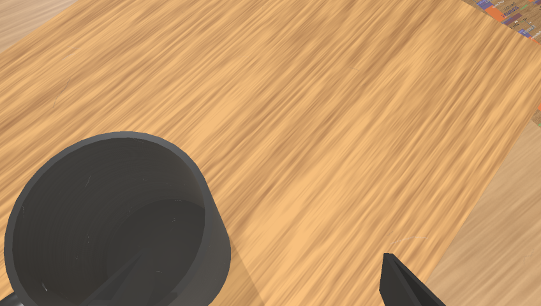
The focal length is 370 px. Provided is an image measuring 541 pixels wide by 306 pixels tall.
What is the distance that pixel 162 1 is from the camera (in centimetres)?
31.2

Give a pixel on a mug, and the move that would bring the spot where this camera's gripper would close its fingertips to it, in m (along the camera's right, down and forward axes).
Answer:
(113,222), offset (-0.094, 0.001, 0.093)

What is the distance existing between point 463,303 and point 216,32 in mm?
262

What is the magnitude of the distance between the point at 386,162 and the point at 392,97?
54 mm

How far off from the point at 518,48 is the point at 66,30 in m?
0.37

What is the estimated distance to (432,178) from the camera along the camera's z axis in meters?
0.25

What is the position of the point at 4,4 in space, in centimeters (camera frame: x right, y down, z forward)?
(-22.3, -12.5, 30.7)

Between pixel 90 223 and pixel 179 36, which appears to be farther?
pixel 179 36

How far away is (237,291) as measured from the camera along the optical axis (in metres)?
0.22

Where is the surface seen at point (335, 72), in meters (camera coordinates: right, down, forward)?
(0.051, -0.063, 0.287)

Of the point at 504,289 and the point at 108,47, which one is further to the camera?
the point at 108,47

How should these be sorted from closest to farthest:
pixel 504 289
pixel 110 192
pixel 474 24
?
pixel 110 192, pixel 504 289, pixel 474 24

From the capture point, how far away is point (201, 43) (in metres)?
0.29

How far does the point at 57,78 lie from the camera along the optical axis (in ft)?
0.91

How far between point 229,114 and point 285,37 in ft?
0.28

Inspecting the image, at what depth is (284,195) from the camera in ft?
0.81

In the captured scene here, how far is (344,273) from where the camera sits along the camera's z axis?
0.23 m

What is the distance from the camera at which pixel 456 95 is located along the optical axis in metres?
0.28
